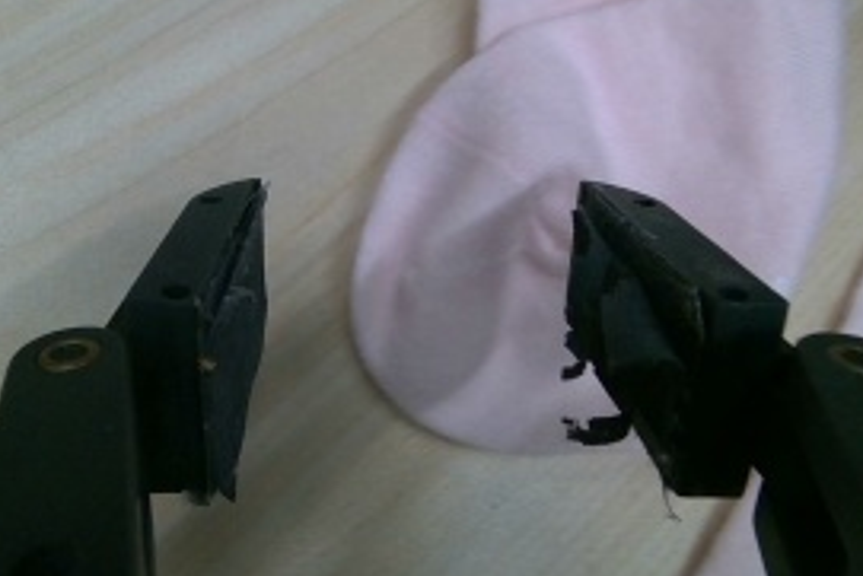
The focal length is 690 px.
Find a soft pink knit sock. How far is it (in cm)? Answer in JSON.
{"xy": [648, 81], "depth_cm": 13.1}
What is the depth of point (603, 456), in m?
0.13
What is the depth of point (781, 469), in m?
0.07
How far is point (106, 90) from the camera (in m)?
0.13
